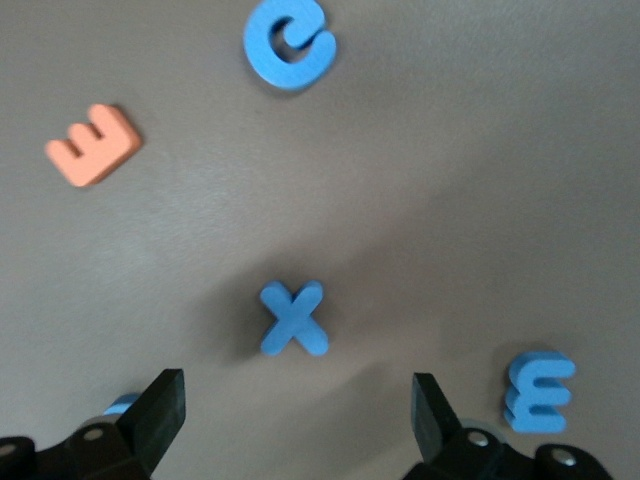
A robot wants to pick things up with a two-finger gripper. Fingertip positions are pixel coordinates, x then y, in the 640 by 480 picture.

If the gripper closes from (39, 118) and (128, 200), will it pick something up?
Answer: Yes

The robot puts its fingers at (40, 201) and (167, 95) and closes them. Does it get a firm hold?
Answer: Yes

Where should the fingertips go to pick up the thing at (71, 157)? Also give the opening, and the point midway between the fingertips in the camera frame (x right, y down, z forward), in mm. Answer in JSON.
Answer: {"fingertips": [[62, 100], [132, 191]], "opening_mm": 43, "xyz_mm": [-91, -39, 155]}

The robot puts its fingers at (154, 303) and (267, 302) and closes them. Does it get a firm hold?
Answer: No

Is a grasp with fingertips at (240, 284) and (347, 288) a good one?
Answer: Yes

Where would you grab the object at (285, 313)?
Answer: [[272, 228], [287, 392]]

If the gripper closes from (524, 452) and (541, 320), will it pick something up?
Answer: Yes

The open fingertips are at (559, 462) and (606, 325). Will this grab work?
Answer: No

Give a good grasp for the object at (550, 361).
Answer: [[482, 388], [585, 389]]

